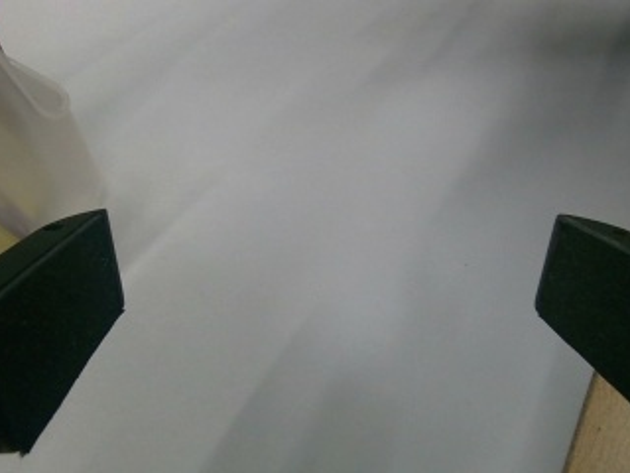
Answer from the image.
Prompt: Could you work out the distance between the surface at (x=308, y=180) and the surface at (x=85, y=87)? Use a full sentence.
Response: Between the surface at (x=308, y=180) and the surface at (x=85, y=87), the distance is 172 mm.

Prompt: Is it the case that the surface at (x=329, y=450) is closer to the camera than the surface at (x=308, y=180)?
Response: yes

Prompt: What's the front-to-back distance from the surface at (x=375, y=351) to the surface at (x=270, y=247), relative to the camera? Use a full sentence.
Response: The surface at (x=270, y=247) is more remote from the camera than the surface at (x=375, y=351) by 31 mm.

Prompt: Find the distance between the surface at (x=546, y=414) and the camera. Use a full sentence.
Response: The photo places the surface at (x=546, y=414) at a depth of 132 mm.

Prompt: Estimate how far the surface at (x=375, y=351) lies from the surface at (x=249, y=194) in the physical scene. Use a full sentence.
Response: Measured point to point, the surface at (x=249, y=194) and the surface at (x=375, y=351) are 94 mm apart.

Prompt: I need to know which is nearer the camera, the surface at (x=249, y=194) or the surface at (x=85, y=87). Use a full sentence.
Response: When the surface at (x=249, y=194) and the surface at (x=85, y=87) are compared by distance to the camera, the closer is the surface at (x=249, y=194).

